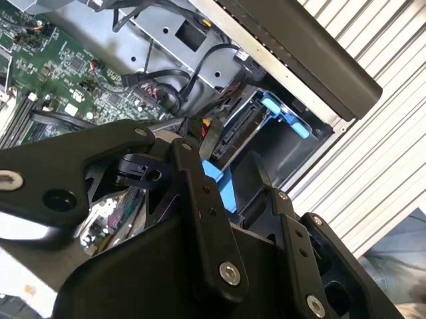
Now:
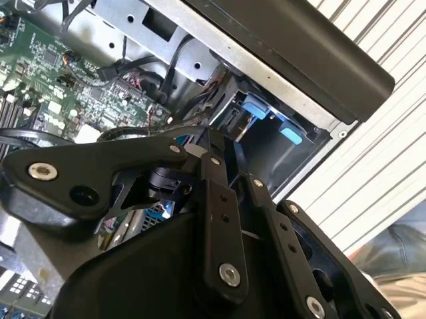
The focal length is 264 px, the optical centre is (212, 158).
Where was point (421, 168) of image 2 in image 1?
[399, 190]
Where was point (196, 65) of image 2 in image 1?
[216, 74]
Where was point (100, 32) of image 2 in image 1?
[126, 46]
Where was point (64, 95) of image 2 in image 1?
[82, 99]
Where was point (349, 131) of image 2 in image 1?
[348, 127]
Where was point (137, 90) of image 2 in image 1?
[152, 99]
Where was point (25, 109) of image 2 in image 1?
[44, 108]
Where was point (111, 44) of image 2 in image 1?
[133, 58]
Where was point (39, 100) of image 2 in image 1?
[58, 102]
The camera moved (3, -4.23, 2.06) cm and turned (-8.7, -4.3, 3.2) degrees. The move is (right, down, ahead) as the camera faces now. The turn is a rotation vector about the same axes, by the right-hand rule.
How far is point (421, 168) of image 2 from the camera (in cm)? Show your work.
In image 1: (399, 190)
Lens distortion: small
Without the rotation = (399, 190) rotated by (8.7, 4.3, -3.2) degrees = (430, 139)
Disparity in y = 139 - 168 = -29 px
Pixels from centre = 139 - 158 = -19 px
Depth = (focal length * move down - pixels from centre * move ahead) / disparity = (264 * (-4.23) - (-19) * 2.06) / (-29) = (-1116.72 - (-39.14)) / (-29) = -1077.58 / (-29) = 37.2 cm
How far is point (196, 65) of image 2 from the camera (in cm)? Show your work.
In image 1: (216, 74)
Lens distortion: small
Without the rotation = (216, 74) rotated by (8.7, 4.3, -3.2) degrees = (231, 26)
Disparity in y = 26 - 65 = -39 px
Pixels from centre = 26 - 158 = -132 px
Depth = (focal length * move down - pixels from centre * move ahead) / disparity = (264 * (-4.23) - (-132) * 2.06) / (-39) = (-1116.72 - (-271.92)) / (-39) = -844.8 / (-39) = 21.7 cm
